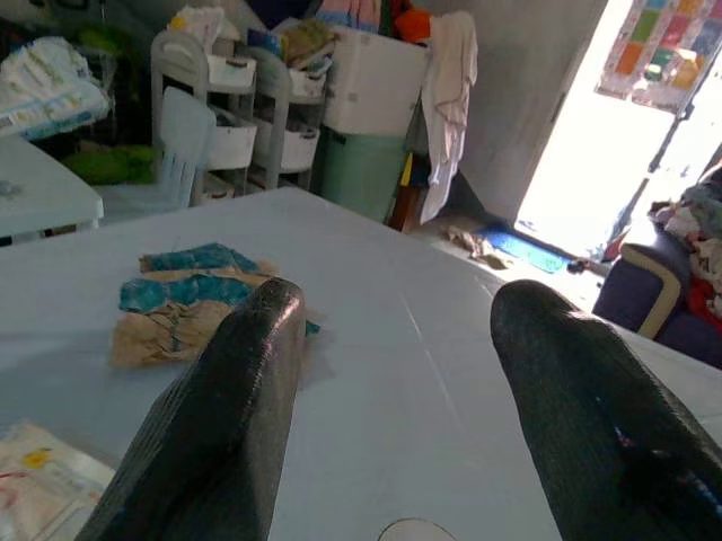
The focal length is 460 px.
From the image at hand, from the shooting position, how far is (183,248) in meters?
0.43

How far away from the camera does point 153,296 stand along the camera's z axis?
0.29 metres

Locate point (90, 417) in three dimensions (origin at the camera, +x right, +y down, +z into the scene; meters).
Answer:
(-0.145, 0.083, 0.247)

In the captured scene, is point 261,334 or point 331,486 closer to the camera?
point 261,334

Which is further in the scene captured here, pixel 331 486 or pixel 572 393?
pixel 331 486

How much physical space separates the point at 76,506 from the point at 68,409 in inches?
2.53

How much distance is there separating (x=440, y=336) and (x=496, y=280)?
0.564 feet

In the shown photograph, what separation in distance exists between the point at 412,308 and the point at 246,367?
1.230 feet

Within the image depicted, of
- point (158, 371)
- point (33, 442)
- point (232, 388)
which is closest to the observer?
point (232, 388)

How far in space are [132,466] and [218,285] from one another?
258 mm

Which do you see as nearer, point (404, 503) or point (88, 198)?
point (404, 503)

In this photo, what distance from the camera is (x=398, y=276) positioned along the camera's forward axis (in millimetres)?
488

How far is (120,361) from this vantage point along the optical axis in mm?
261

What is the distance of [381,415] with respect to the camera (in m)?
0.30

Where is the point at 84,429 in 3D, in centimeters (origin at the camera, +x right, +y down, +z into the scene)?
(-14.4, 8.7, 23.9)

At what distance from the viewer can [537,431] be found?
8.0 centimetres

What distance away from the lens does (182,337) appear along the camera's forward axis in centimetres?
28.1

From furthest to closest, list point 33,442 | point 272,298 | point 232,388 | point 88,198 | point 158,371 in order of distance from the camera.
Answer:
point 88,198 > point 158,371 > point 33,442 > point 272,298 > point 232,388

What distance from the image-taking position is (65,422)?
9.49 inches

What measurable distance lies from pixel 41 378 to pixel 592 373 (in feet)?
0.97

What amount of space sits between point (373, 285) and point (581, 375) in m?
0.39

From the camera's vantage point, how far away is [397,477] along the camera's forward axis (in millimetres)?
259

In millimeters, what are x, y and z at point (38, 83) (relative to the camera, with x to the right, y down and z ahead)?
(-928, -528, 1328)
